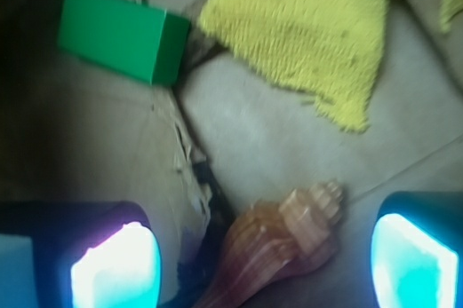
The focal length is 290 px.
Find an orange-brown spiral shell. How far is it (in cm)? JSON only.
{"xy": [270, 248], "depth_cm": 9.0}
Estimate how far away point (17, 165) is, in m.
0.147
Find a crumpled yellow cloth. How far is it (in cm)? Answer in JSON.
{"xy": [329, 9], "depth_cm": 10.6}
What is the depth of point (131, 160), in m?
0.136
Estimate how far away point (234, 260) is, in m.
0.095
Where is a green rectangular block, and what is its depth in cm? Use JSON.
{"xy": [124, 33], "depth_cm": 11.8}
